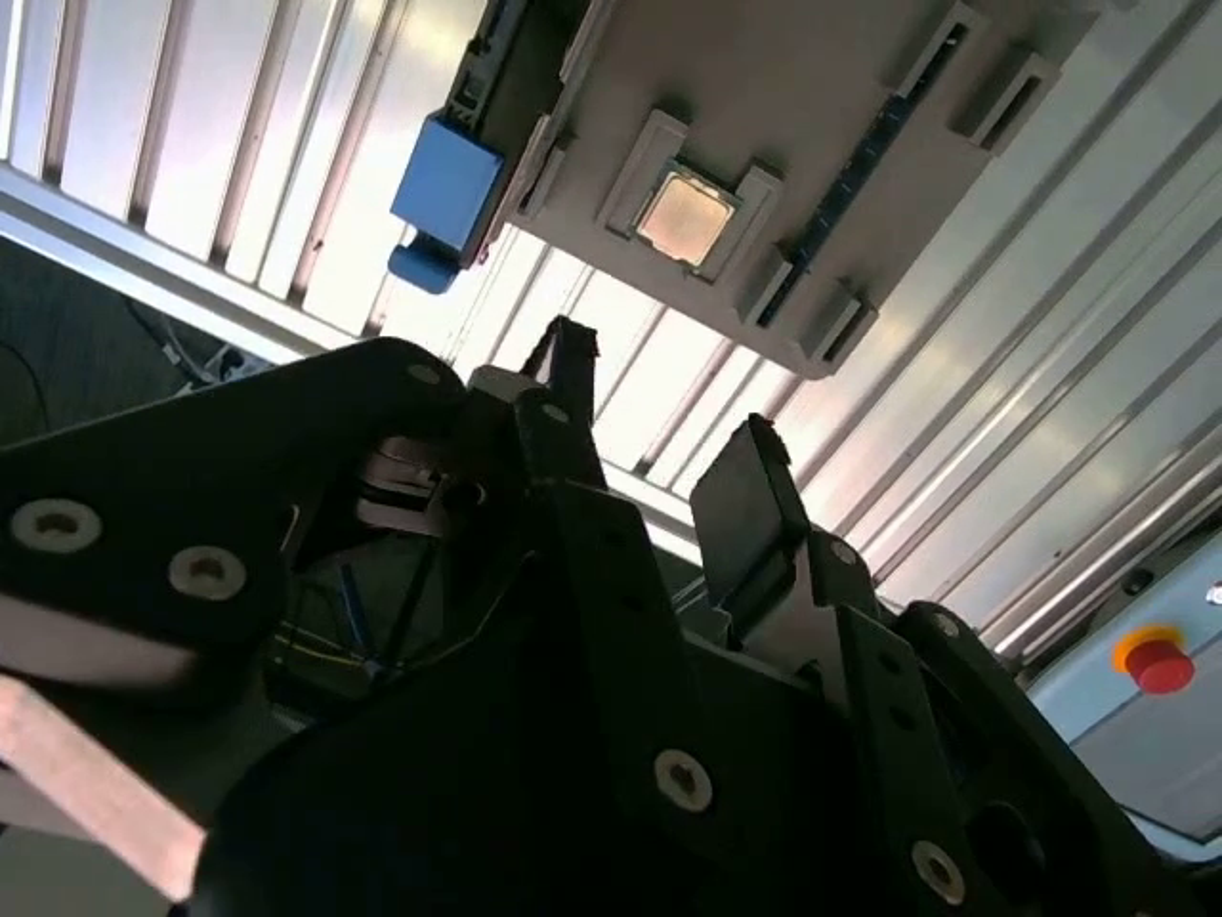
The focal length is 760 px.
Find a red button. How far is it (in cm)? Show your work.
Position in the image: (1156, 663)
Endpoints: (1138, 682), (1182, 651)
Apparent size = √((1182 − 1138)² + (682 − 651)²) = 54 px
Physical size ≈ 2.7 cm
Depth = focal length × physical size ÷ apparent size = 760 × 2.7 ÷ 54 = 38.0 cm
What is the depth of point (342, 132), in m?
0.34
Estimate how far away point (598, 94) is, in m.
0.31
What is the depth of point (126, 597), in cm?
6.3
